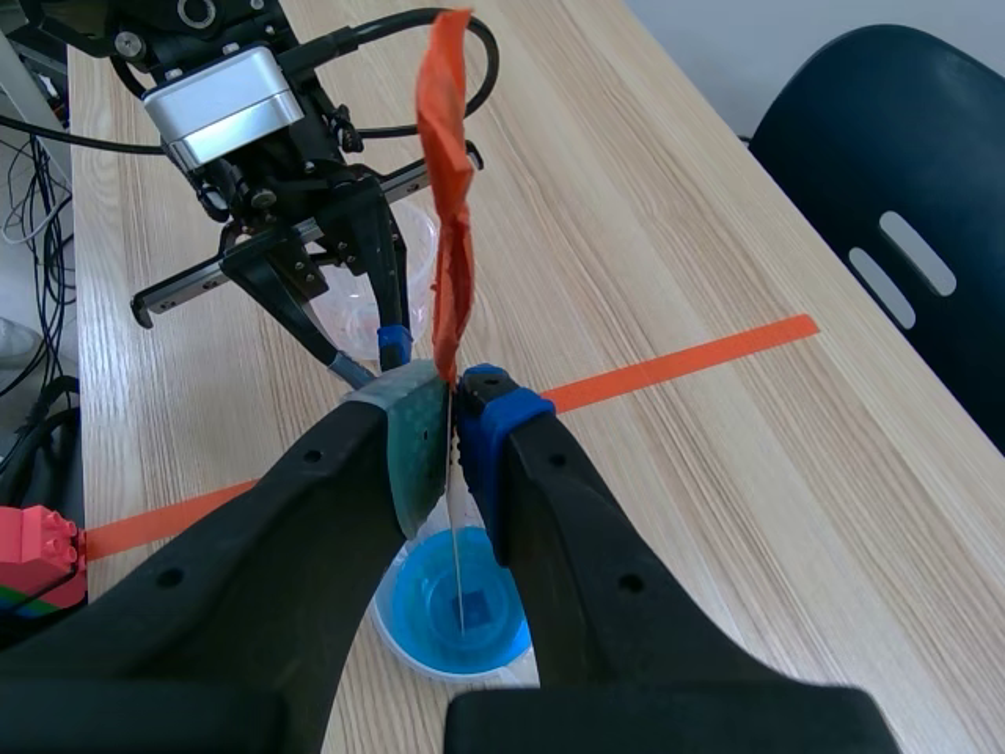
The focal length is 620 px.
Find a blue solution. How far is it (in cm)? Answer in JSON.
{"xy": [424, 627], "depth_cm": 33.6}
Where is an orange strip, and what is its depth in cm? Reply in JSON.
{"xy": [165, 522], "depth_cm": 38.5}
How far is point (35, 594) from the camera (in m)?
0.35
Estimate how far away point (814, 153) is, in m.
0.67
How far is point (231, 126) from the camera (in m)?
0.24
